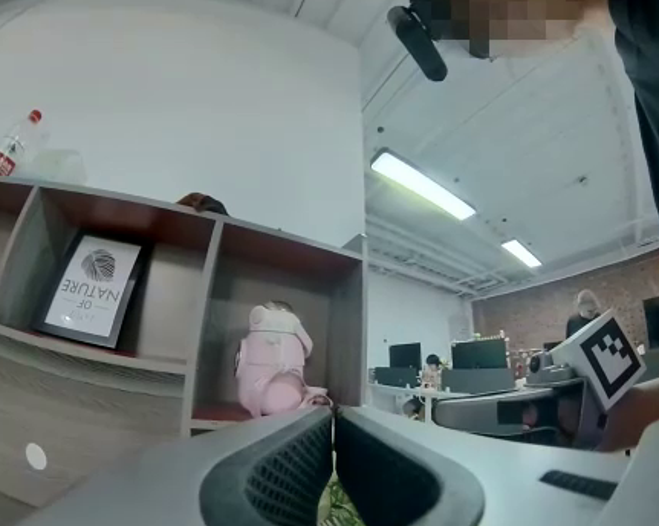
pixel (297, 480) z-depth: 66 mm
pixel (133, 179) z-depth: 448 mm
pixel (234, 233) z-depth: 400 mm
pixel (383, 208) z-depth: 3289 mm
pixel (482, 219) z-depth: 3312 mm
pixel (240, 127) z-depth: 641 mm
